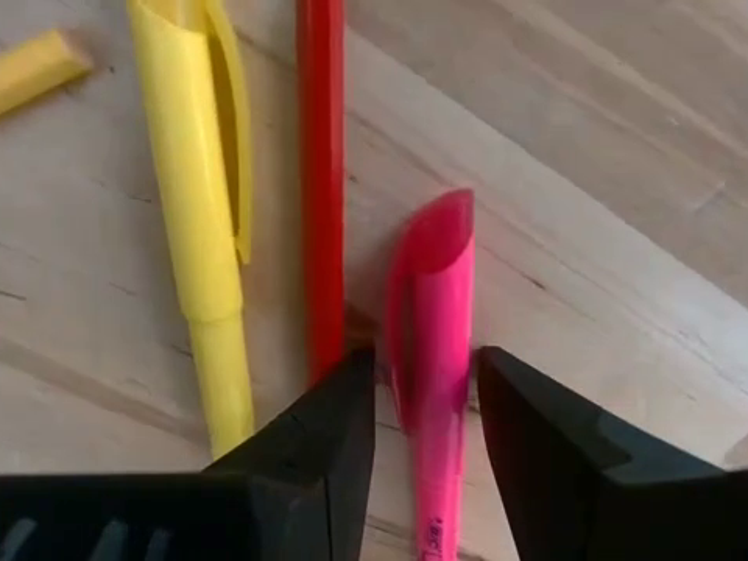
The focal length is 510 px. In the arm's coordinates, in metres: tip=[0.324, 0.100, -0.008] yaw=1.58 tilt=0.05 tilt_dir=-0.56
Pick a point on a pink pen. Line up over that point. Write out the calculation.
Pink pen: at (429, 303)
Going straight down, the gripper lands at: (433, 367)
Gap right in the image ≈ -0.002 m
Gap up in the image ≈ 0.020 m
Image right, in the arm's axes = (cos(yaw), sin(yaw)) = (cos(1.58), sin(1.58)) = (-0.009, 1.000)
Image up, in the arm's axes = (-sin(yaw), cos(yaw)) = (-1.000, -0.009)
Move = gap right · image right + gap up · image up = -0.002 · (-0.009, 1.000) + 0.020 · (-1.000, -0.009) = (-0.020, -0.002) m
Goal = tip + move = (0.324, 0.100) + (-0.020, -0.002) = (0.304, 0.098) m
Length of the move = √((-0.020)² + (-0.002)²) = 0.02010 m
Lined up before the move (within 0.02 m)? 0.02010 ≥ 0.02, so no
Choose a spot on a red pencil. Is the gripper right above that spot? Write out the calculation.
Red pencil: at (324, 169)
Going straight down, the gripper lands at: (433, 367)
Gap right in the image ≈ -0.021 m
Gap up in the image ≈ 0.043 m
Image right, in the arm's axes = (cos(yaw), sin(yaw)) = (cos(1.58), sin(1.58)) = (-0.009, 1.000)
Image up, in the arm's axes = (-sin(yaw), cos(yaw)) = (-1.000, -0.009)
Move = gap right · image right + gap up · image up = -0.021 · (-0.009, 1.000) + 0.043 · (-1.000, -0.009) = (-0.043, -0.021) m
Goal = tip + move = (0.324, 0.100) + (-0.043, -0.021) = (0.281, 0.079) m
Length of the move = √((-0.043)² + (-0.021)²) = 0.048 m
Lined up (within 0.02 m)? 0.048 ≥ 0.02, so no
